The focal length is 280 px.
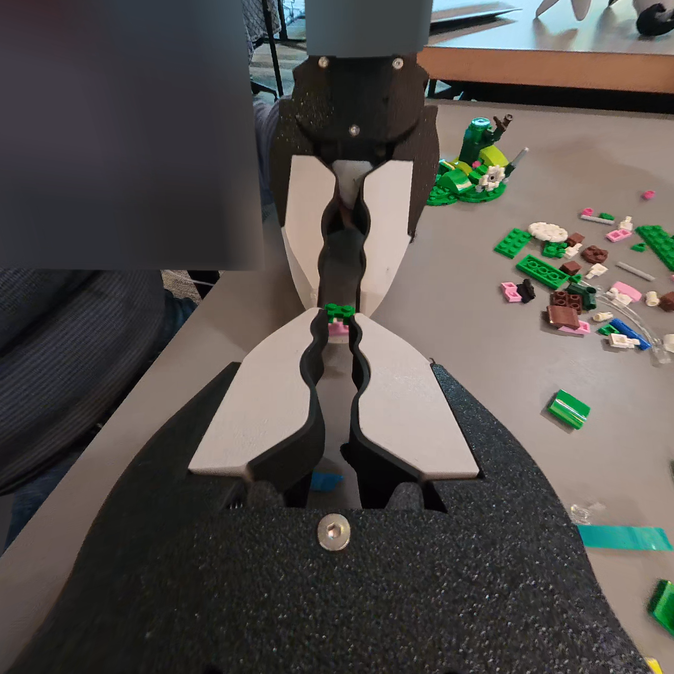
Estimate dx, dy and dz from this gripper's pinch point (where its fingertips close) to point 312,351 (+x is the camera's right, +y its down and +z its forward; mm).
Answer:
(-9, 15, -43)

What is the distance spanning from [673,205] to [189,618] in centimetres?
40.8

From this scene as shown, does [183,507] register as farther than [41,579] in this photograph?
No

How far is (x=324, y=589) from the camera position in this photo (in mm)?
43

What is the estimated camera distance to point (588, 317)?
193mm

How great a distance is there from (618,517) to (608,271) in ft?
0.564

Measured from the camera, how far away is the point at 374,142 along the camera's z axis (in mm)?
156

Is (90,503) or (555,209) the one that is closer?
(90,503)

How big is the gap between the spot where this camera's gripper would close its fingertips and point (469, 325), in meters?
0.104

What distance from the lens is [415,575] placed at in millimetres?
44

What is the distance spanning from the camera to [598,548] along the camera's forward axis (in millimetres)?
127

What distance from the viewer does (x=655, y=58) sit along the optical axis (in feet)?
1.005

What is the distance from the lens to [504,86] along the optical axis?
373mm

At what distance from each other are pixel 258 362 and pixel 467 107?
1.520ft

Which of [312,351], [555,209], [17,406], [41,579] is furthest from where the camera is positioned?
[555,209]

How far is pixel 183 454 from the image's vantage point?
0.066 metres

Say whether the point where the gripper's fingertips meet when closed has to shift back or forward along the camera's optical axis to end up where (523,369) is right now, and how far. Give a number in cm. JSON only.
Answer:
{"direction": "forward", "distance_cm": 3.2}

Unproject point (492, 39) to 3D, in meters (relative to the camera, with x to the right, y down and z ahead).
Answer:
(0.197, -0.377, 0.359)

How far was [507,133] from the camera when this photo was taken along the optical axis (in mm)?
333

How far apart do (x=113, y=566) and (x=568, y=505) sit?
179 mm

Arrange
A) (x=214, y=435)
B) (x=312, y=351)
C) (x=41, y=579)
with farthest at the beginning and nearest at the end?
(x=41, y=579), (x=312, y=351), (x=214, y=435)

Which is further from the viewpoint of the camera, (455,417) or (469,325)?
(469,325)

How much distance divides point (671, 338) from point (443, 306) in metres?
0.132

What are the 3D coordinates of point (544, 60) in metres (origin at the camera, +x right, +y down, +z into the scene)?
(0.246, -0.327, 0.335)

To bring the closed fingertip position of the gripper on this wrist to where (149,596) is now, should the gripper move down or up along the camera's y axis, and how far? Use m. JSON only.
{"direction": "down", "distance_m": 0.049}

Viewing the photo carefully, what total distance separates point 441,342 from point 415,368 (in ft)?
0.349

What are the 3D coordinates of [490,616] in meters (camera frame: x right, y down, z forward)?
(0.022, 0.040, 0.041)
